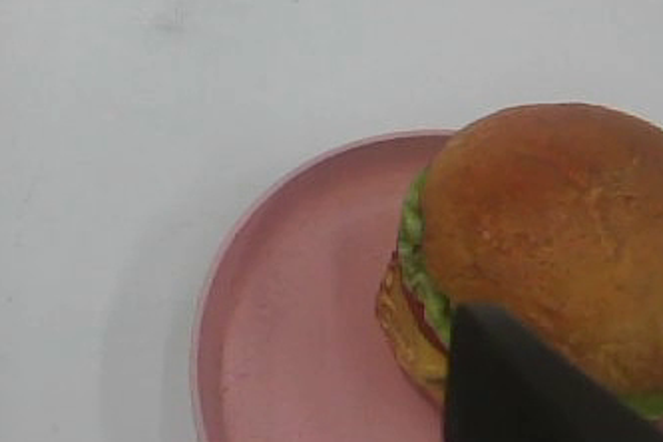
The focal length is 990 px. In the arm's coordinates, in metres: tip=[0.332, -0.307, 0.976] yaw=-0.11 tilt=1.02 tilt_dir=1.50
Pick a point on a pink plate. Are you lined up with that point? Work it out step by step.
Pink plate: at (303, 431)
Where the gripper would land, going straight down: below the image
Error right in the image ≈ 0.028 m
Error up in the image ≈ 0.075 m
Image right, in the arm's axes = (cos(yaw), sin(yaw)) = (cos(-0.11), sin(-0.11)) = (0.994, -0.110)
Image up, in the arm's axes = (-sin(yaw), cos(yaw)) = (0.110, 0.994)
Move = error right · image right + error up · image up = 0.028 · (0.994, -0.110) + 0.075 · (0.110, 0.994) = (0.036, 0.071) m
Goal = tip + move = (0.332, -0.307) + (0.036, 0.071) = (0.368, -0.236) m
Distance to move = √(0.036² + 0.071²) = 0.080 m
Lined up (within 0.02 m)? 0.080 ≥ 0.02, so no
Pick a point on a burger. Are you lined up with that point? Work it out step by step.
Burger: at (582, 241)
Where the gripper would land, going straight down: below the image
Error right in the image ≈ 0.104 m
Error up in the image ≈ 0.096 m
Image right, in the arm's axes = (cos(yaw), sin(yaw)) = (cos(-0.11), sin(-0.11)) = (0.994, -0.110)
Image up, in the arm's axes = (-sin(yaw), cos(yaw)) = (0.110, 0.994)
Move = error right · image right + error up · image up = 0.104 · (0.994, -0.110) + 0.096 · (0.110, 0.994) = (0.114, 0.084) m
Goal = tip + move = (0.332, -0.307) + (0.114, 0.084) = (0.446, -0.223) m
Distance to move = √(0.114² + 0.084²) = 0.142 m
Lined up (within 0.02 m)? 0.142 ≥ 0.02, so no
